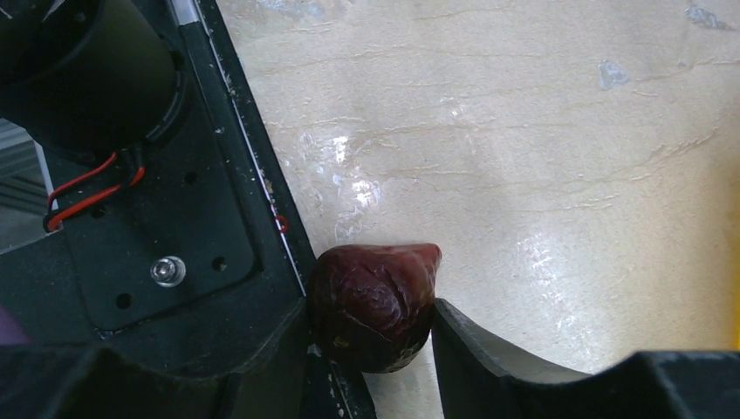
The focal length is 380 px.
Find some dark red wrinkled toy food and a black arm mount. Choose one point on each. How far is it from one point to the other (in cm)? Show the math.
Dark red wrinkled toy food: pixel (375, 292), depth ≈ 12.6 cm
Black arm mount: pixel (157, 218), depth ≈ 16.5 cm
Offset across the image ≈ 9.9 cm
Depth offset = 16.5 − 12.6 = 3.9 cm
Distance = √(offset across the image² + depth offset²) = √(9.9² + 3.9²) = 10.6 cm
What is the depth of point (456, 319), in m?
0.113
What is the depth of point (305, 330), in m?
0.124
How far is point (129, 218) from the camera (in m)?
0.164
